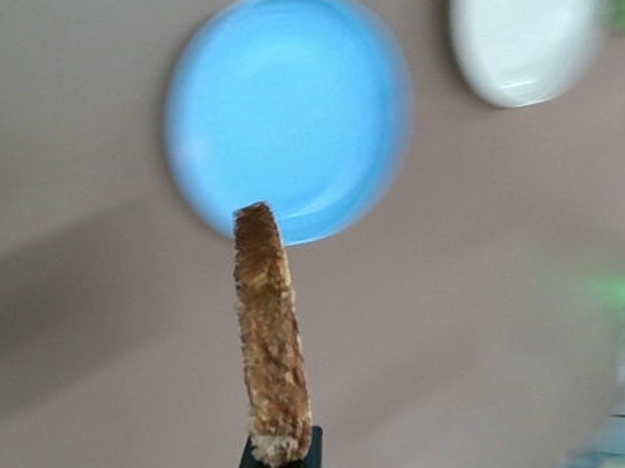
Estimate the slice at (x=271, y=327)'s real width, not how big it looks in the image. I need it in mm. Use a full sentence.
To fit around the slice at (x=271, y=327), the fingers should spread 14 millimetres.

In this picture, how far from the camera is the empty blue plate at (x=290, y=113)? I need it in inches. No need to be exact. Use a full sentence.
In this image, the depth of the empty blue plate at (x=290, y=113) is roughly 18 inches.

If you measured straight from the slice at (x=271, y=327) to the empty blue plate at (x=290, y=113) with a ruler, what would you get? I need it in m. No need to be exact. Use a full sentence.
The 3D distance between the slice at (x=271, y=327) and the empty blue plate at (x=290, y=113) comes to 0.35 metres.

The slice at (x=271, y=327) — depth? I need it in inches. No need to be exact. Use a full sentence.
The z-distance from the camera to the slice at (x=271, y=327) is 5 inches.

